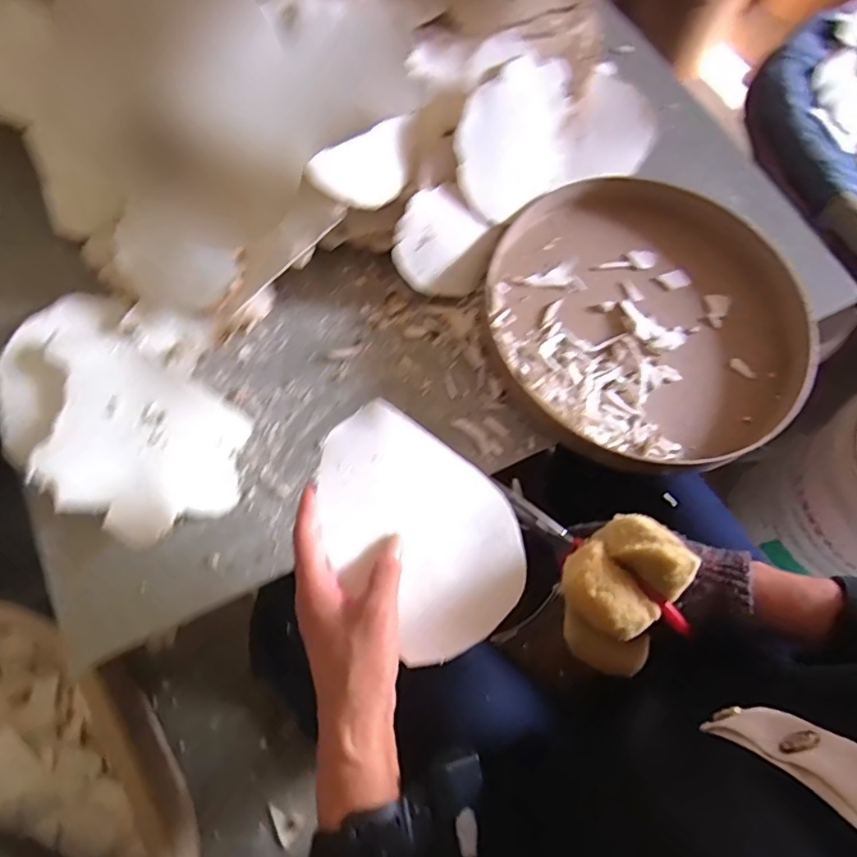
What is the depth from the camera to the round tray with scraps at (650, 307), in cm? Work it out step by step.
Edge pixels: (485, 329), (818, 329)
True size across the view ≈ 31.9 cm
Apparent size = 818 - 485 = 333 px
Focal length ≈ 560 px
Depth = focal length * true size / apparent size = 560 * 31.9 / 333 = 53.6 cm
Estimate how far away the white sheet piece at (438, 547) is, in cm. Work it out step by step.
Edge pixels: (335, 426), (492, 632)
True size across the view ≈ 17.9 cm
Apparent size = sqrt((492 - 335)^2 + (632 - 426)^2) = 259 px
Depth = focal length * true size / apparent size = 560 * 17.9 / 259 = 38.7 cm
